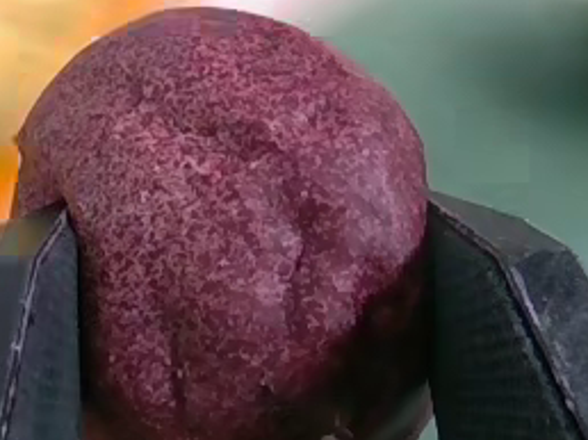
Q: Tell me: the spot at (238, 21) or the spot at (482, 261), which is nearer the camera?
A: The spot at (482, 261)
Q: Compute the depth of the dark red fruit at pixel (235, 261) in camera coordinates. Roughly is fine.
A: Roughly 0.09 m
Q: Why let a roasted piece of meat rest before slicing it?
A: Resting helps the meat hold on to its juices so less runs out when you cut it.
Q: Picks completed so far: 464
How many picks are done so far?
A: 464 picks
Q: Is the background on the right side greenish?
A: Yes, it's a blurry muted green.
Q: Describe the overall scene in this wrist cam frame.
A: A rounded, dark reddish-purple object with a speckled, slightly creased surface fills most of the view. Dark jaws sit on its left and right sides. The background is blurry, orange at the upper left and muted green on the right.
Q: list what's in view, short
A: Dark reddish-purple rounded object, two dark gripper jaws, blurry orange and green background
